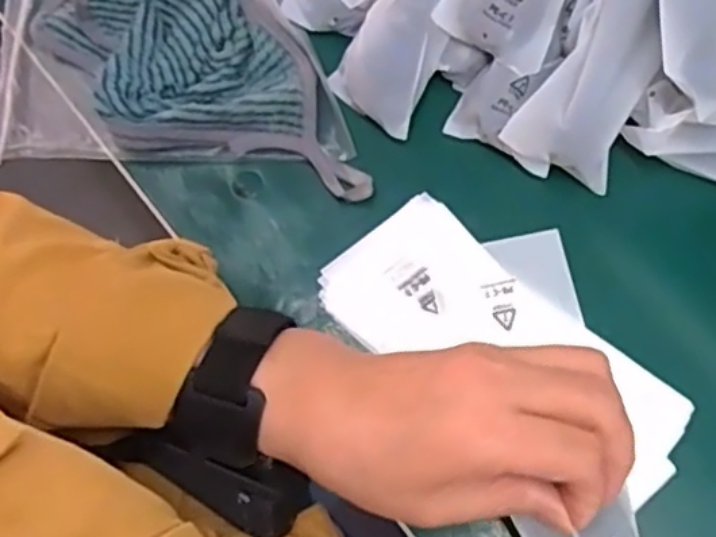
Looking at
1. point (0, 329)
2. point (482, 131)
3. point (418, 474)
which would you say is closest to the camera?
point (418, 474)

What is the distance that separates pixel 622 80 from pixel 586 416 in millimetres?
177

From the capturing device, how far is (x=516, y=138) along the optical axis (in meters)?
0.398

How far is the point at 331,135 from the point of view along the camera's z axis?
17.13 inches

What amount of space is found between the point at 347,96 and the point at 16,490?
0.279 metres

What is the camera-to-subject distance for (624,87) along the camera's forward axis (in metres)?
0.380

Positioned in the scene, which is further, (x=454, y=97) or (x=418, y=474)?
(x=454, y=97)

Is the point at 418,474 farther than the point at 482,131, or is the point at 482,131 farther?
the point at 482,131

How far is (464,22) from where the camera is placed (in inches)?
15.98

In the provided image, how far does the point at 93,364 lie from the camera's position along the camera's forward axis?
32.1 centimetres

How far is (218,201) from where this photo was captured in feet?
1.424

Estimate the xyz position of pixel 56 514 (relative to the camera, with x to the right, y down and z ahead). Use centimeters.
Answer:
(-7.7, 6.3, 22.1)

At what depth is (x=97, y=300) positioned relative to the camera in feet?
1.057

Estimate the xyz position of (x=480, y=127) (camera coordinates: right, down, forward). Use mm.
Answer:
(65, -75, 411)

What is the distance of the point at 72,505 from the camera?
22.8 cm

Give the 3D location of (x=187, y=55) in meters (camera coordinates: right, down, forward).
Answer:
(-0.093, -0.120, 0.449)

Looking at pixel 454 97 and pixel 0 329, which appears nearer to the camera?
pixel 0 329

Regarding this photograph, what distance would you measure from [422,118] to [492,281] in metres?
0.100

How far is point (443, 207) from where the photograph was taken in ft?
1.356

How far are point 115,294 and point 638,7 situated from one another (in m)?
0.274

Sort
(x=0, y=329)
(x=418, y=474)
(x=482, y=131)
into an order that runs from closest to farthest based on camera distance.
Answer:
(x=418, y=474), (x=0, y=329), (x=482, y=131)

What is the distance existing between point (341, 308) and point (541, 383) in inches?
5.30

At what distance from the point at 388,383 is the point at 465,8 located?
208 mm
